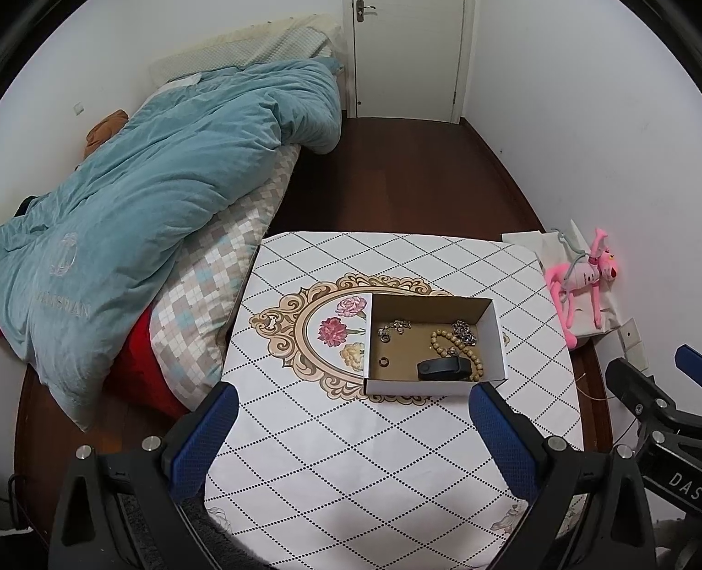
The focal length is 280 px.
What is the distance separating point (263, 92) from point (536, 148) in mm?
1200

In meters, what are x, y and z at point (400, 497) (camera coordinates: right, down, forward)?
(0.061, 0.259, 0.269)

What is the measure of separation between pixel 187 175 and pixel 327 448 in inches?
19.38

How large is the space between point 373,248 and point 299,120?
0.49 meters

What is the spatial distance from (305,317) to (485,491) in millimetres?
367

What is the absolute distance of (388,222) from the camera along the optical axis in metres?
1.21

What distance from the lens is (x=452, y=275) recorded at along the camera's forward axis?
18.39 inches

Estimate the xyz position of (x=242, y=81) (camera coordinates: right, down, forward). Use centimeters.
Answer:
(-58.3, -111.5, 114.6)

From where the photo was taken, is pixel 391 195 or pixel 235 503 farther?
pixel 391 195

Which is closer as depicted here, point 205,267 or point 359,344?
point 359,344

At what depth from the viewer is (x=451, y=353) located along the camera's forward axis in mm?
375

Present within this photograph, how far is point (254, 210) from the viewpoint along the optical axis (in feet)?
1.90

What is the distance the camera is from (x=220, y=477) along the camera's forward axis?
0.28 metres

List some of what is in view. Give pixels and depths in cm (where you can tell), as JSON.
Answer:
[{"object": "table", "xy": [350, 471], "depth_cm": 29.3}, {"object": "bead bracelet", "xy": [459, 345]}, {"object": "dark wooden floor", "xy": [395, 174], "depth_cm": 143.6}, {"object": "open cardboard box", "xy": [434, 348], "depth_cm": 38.5}]

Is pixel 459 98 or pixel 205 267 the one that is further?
pixel 459 98

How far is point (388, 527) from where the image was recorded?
0.803 ft

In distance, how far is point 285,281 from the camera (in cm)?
47.0

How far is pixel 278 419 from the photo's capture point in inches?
13.18
